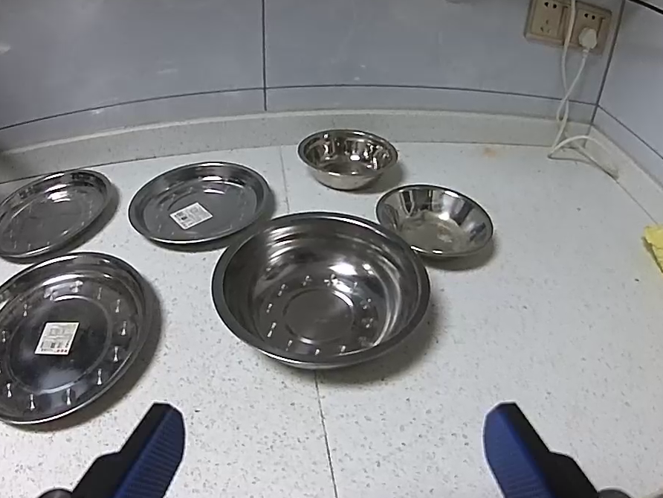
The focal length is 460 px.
> If the photo were rotated a quarter turn counterclockwise, would the medium plate near (x=52, y=213) end up nearer the bottom or top?
bottom
> Would it be wrong to say the medium plate near (x=52, y=213) is in the right half of the picture?
yes
